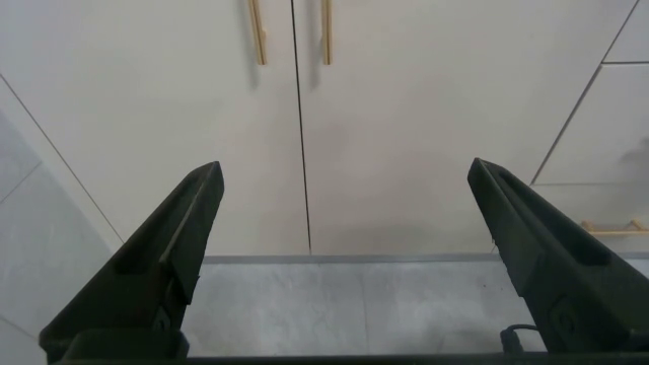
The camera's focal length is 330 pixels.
Prompt: Estimate how far from the lens the point at (129, 193) is. Measure in mm. Answer in JSON.
Response: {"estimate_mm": 604}

Prompt: Camera-to-double cabinet doors at (299, 122) range? Measure in mm. Answer in JSON.
Response: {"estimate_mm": 492}

Prompt: The point at (617, 49) and the point at (144, 151): which of them is farther from the lens? Answer in JSON.
Response: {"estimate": "point at (144, 151)"}

Prompt: Less than 700 mm between the lens and the point at (533, 35)? Answer in JSON.
Response: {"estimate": true}

Prompt: Checking: how far is the point at (81, 105) from my camera right now? Measure in mm. Answer in JSON.
Response: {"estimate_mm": 479}

Prompt: Range to the point at (547, 83)? Measure in mm. Answer in JSON.
Response: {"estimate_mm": 450}

